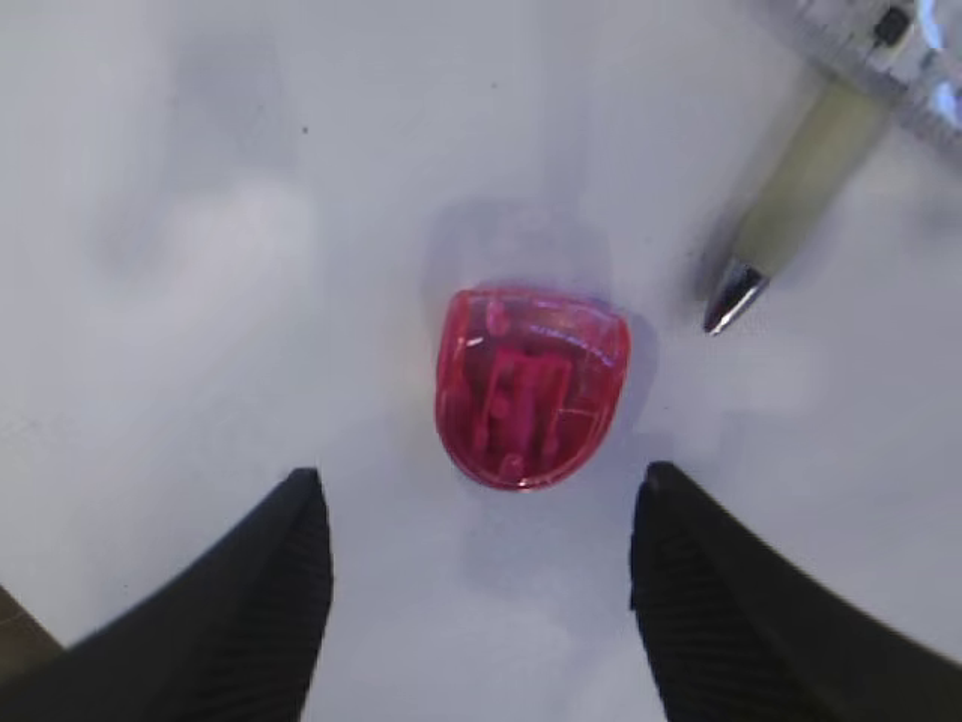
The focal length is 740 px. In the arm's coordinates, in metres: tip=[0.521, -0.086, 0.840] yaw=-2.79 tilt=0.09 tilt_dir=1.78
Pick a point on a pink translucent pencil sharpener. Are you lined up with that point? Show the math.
Pink translucent pencil sharpener: at (531, 387)
Where the gripper would land: (476, 393)
Gap right in the image ~ 0.011 m
Gap up in the image ~ 0.001 m
Image right, in the arm's axes = (cos(yaw), sin(yaw)) = (cos(-2.79), sin(-2.79)) = (-0.939, -0.344)
Image up, in the arm's axes = (-sin(yaw), cos(yaw)) = (0.344, -0.939)
Move = gap right * image right + gap up * image up = 0.011 * (-0.939, -0.344) + 0.001 * (0.344, -0.939) = (-0.010, -0.005) m
New position = tip + move = (0.521, -0.086) + (-0.010, -0.005) = (0.511, -0.091) m
Length of the move = sqrt((-0.010)**2 + (-0.005)**2) = 0.011 m
Lined up (within 0.02 m)? 0.011 < 0.02, so yes
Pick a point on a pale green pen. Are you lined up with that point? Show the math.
Pale green pen: at (782, 211)
Where the gripper would land: (476, 393)
Gap right in the image ~ 0.058 m
Gap up in the image ~ 0.033 m
Image right, in the arm's axes = (cos(yaw), sin(yaw)) = (cos(-2.79), sin(-2.79)) = (-0.939, -0.344)
Image up, in the arm's axes = (-sin(yaw), cos(yaw)) = (0.344, -0.939)
Move = gap right * image right + gap up * image up = 0.058 * (-0.939, -0.344) + 0.033 * (0.344, -0.939) = (-0.043, -0.051) m
New position = tip + move = (0.521, -0.086) + (-0.043, -0.051) = (0.478, -0.137) m
Length of the move = sqrt((-0.043)**2 + (-0.051)**2) = 0.067 m
Lined up (within 0.02 m)? 0.067 >= 0.02, so no
